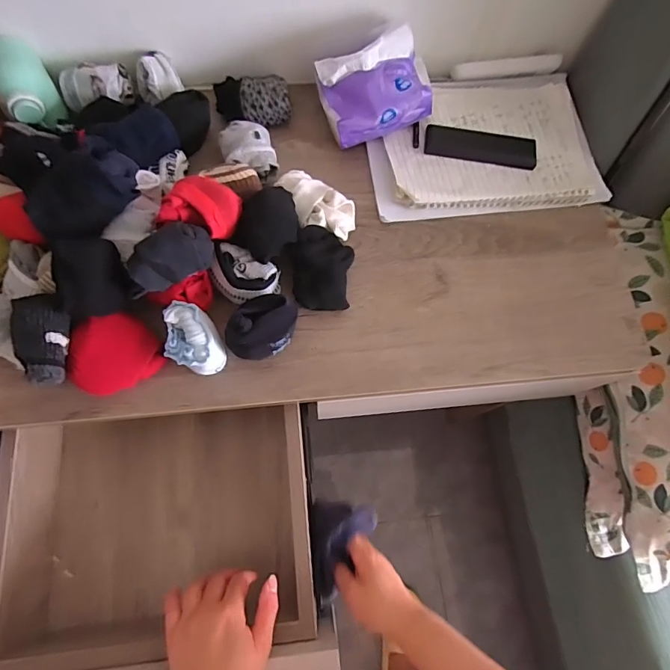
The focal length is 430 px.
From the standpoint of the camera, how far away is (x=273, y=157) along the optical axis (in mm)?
498

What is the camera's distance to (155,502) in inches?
21.16

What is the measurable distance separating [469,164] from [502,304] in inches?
7.17

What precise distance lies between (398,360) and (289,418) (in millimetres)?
141

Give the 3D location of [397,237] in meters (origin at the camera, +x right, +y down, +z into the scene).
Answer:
(0.075, -0.117, 0.514)

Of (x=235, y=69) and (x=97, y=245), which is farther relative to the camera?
(x=235, y=69)

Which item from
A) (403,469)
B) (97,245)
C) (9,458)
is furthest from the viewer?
(403,469)

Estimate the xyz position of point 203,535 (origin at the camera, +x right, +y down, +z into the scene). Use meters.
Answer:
(-0.164, 0.249, 0.534)

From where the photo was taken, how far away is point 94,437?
546mm

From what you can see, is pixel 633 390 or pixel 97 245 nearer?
pixel 97 245

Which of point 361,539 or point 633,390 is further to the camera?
point 633,390

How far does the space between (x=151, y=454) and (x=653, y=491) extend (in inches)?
24.38

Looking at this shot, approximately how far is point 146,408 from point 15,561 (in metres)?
0.210

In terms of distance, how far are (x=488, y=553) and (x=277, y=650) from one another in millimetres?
773

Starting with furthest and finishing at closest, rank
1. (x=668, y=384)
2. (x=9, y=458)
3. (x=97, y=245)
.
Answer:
1. (x=668, y=384)
2. (x=9, y=458)
3. (x=97, y=245)

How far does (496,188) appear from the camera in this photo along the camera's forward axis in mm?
518

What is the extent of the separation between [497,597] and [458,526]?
6.64 inches

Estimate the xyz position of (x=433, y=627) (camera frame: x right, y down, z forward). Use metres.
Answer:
(0.090, 0.267, 0.393)

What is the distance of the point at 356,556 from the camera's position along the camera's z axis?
458 mm

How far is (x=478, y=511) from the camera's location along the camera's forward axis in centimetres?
106.2

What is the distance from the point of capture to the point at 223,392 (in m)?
0.452

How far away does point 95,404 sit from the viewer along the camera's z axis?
0.433 metres

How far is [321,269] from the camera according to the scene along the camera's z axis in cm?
45.2
